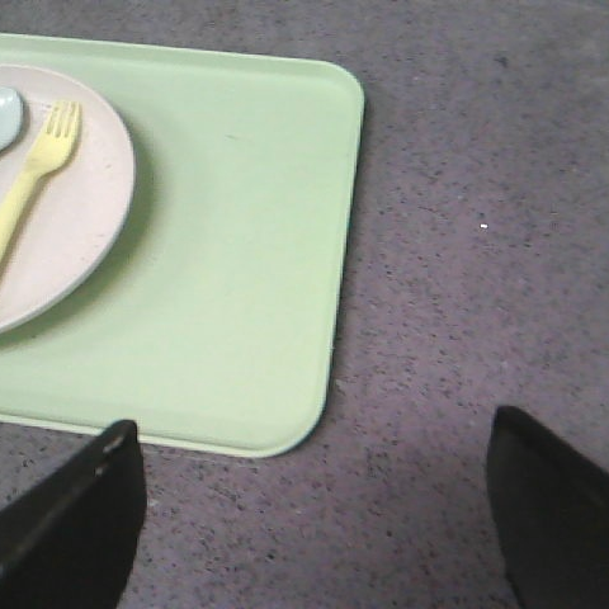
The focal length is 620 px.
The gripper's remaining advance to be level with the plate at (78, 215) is 10.3 in.
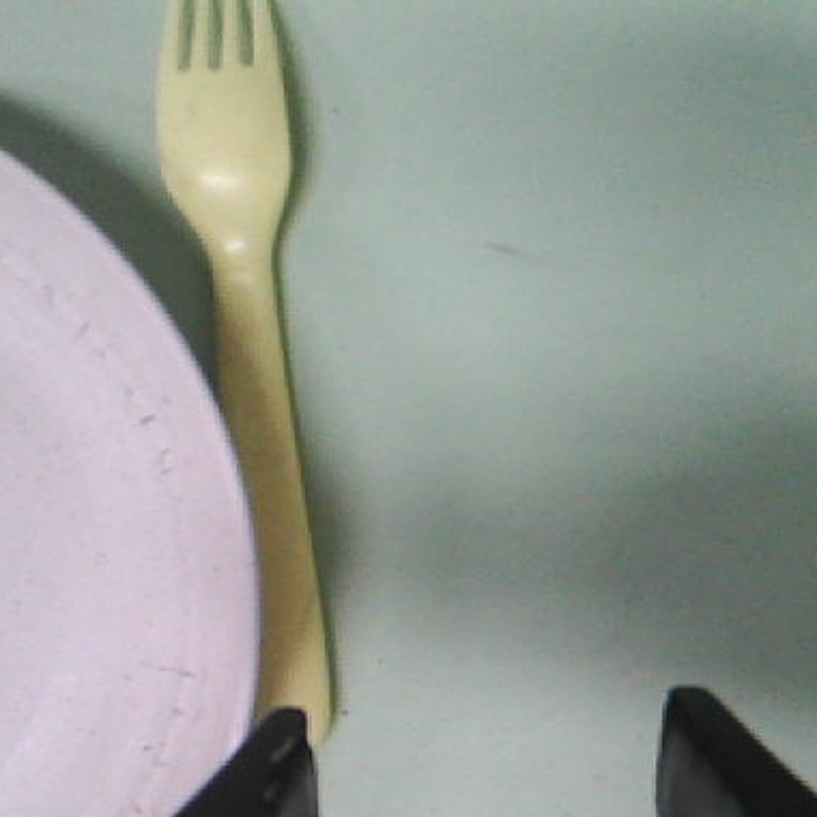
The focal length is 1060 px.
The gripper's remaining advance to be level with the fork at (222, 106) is 4.8 in.
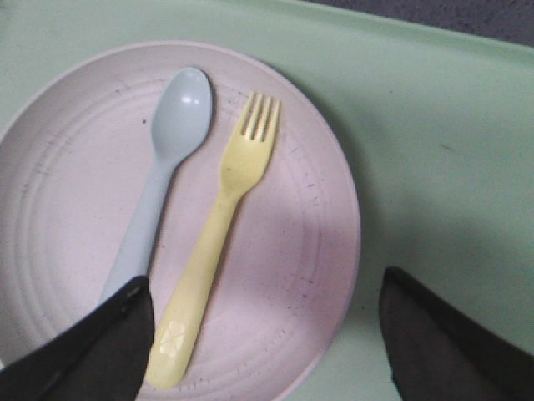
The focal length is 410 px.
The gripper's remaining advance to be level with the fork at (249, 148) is 4.8 in.
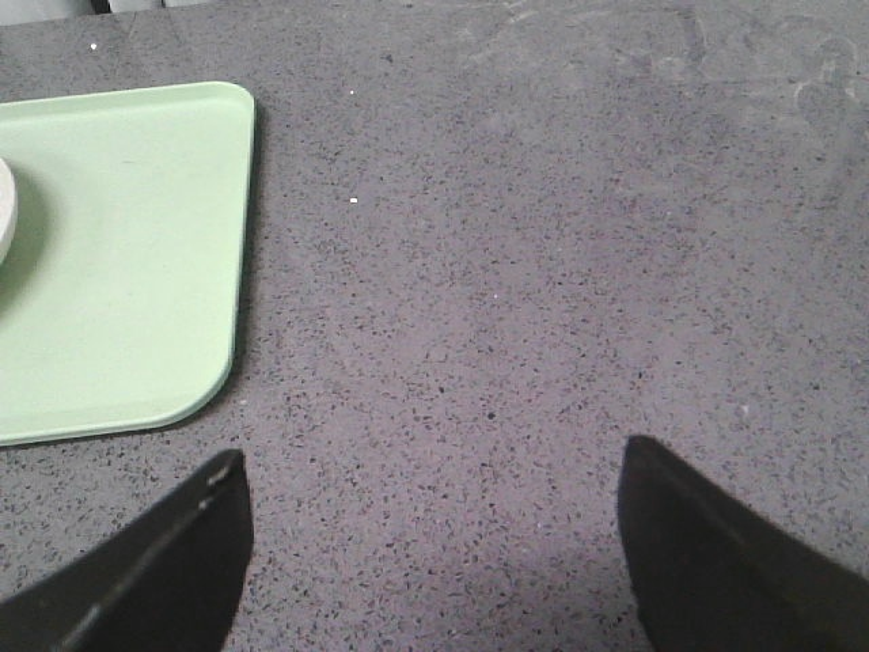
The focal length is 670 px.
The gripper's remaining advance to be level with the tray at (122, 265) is 10.4 in.
